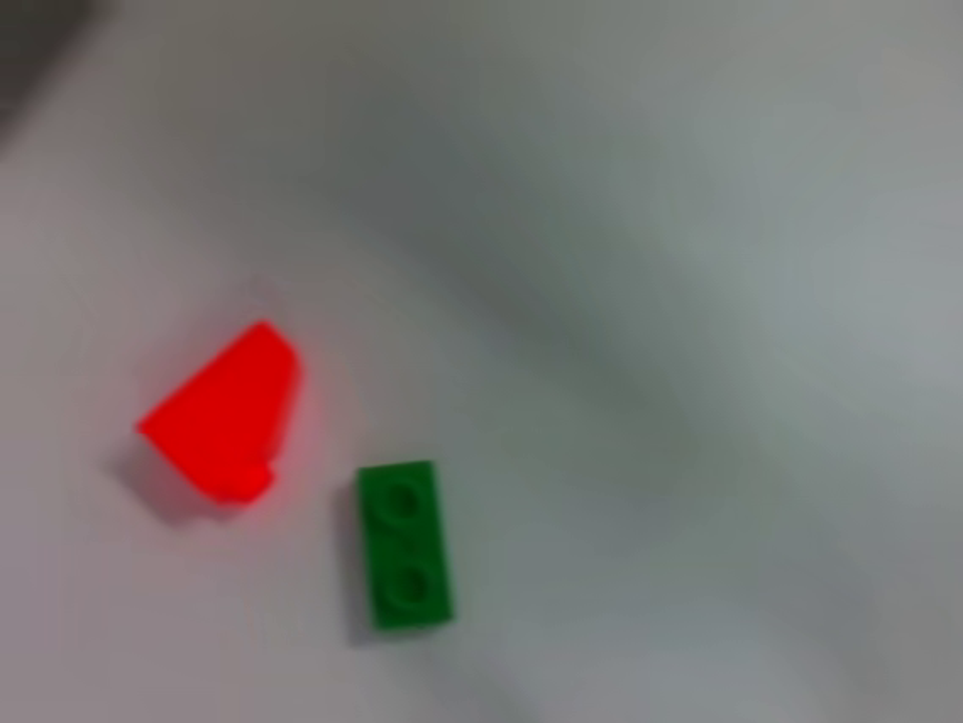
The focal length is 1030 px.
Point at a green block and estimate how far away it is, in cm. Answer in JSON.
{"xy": [403, 546], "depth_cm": 20.1}
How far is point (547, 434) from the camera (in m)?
0.215
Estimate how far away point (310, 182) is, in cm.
22.1
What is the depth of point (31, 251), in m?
0.212
